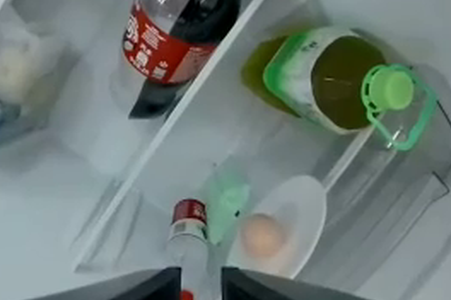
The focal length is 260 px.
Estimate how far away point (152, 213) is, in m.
0.491
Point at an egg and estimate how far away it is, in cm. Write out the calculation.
Location: (262, 236)
Edges: (243, 245), (280, 226)
Span in the image = √((280 − 243)² + (245 − 226)²) = 42 px
True span ≈ 4.2 cm
Distance = focal length × true span / span in the image = 260 × 4.2 / 42 = 26.0 cm
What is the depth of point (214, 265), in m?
0.351
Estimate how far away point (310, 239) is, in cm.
20.7
